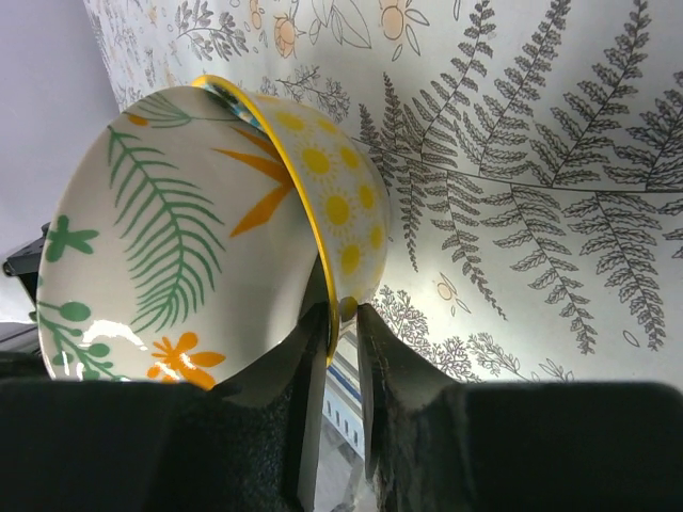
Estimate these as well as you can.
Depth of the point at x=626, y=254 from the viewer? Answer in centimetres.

10.6 centimetres

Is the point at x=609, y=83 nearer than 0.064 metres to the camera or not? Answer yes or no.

No

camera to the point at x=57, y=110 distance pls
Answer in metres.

0.564 metres

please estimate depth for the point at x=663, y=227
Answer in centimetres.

9.7 centimetres

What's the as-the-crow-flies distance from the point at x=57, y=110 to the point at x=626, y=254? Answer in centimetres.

68.4 centimetres

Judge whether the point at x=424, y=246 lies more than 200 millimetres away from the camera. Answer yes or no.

No

